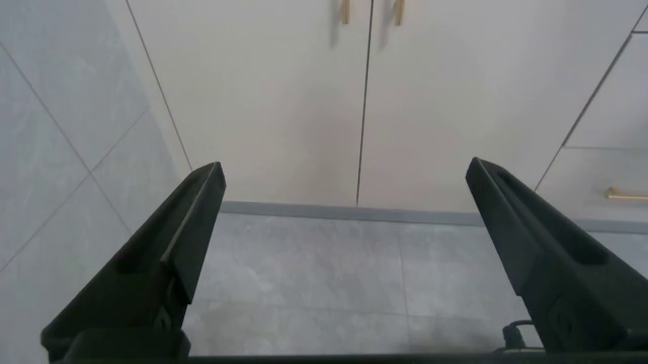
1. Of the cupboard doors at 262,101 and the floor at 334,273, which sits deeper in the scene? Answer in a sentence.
The floor is further.
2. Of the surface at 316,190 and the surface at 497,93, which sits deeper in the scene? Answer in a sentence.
The surface at 316,190 is further.
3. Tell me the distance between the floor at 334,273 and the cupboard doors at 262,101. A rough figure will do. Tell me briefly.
About 49 cm apart.
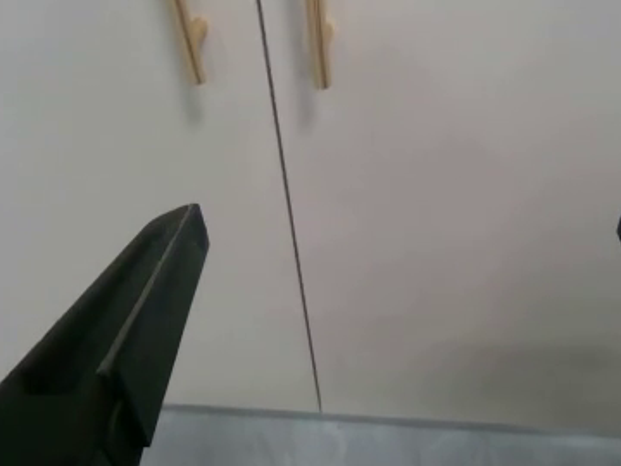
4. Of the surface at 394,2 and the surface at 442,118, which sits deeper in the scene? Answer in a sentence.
The surface at 442,118 is further.
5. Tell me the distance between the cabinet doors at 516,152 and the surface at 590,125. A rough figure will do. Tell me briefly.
About 5 cm apart.
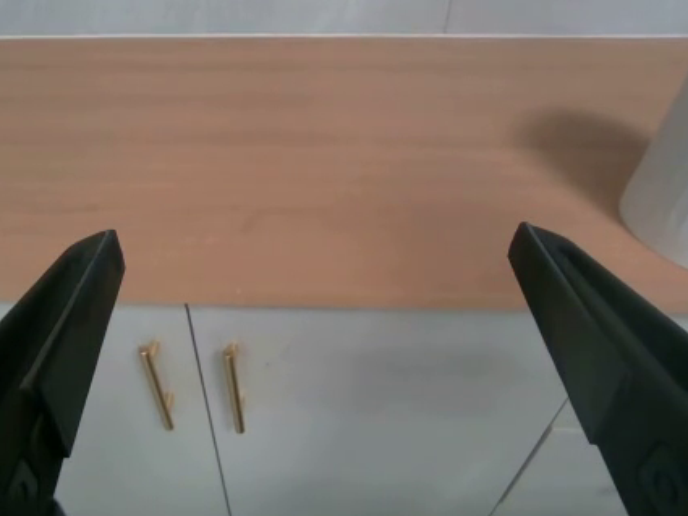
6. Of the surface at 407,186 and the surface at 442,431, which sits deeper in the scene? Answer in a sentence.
The surface at 442,431 is further.
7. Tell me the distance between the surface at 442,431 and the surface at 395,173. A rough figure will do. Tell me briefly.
About 32 cm apart.
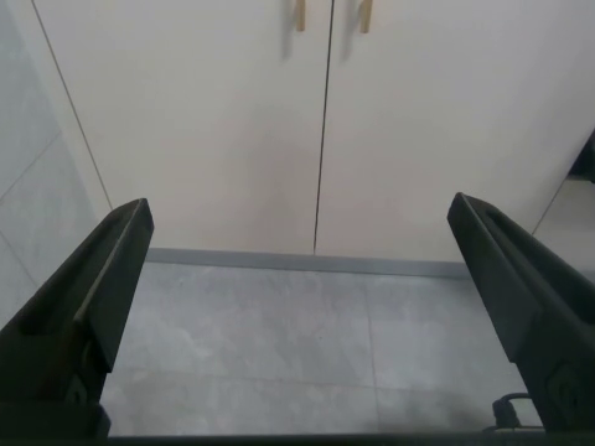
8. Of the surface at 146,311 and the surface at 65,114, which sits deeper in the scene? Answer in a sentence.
The surface at 146,311 is further.
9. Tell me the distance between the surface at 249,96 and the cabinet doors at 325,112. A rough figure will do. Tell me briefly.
About 12 cm apart.
